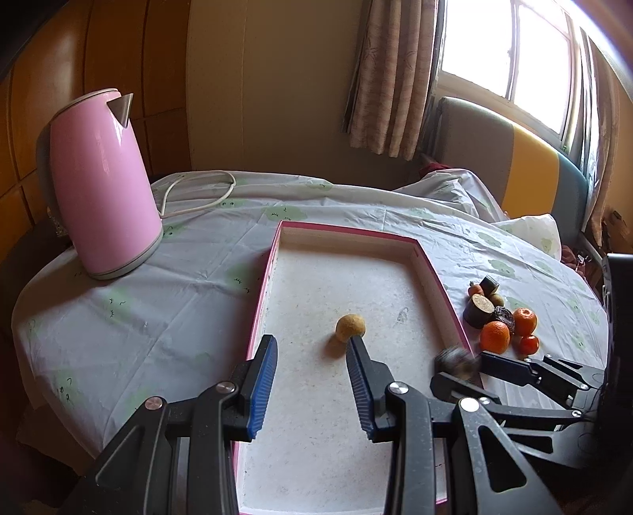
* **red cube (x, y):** not in this picture
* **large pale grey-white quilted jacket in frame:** no
